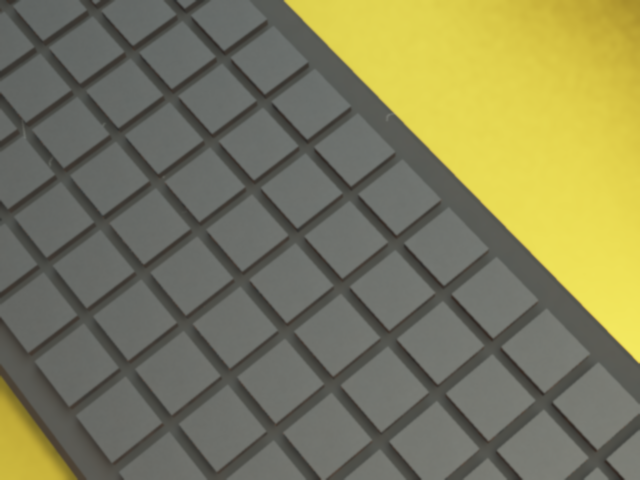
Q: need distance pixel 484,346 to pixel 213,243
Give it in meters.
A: 0.078m
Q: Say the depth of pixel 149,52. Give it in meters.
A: 0.347m
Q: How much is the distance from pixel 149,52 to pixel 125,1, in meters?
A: 0.019m
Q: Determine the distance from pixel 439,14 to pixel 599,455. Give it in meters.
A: 0.144m
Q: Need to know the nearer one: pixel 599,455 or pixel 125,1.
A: pixel 599,455
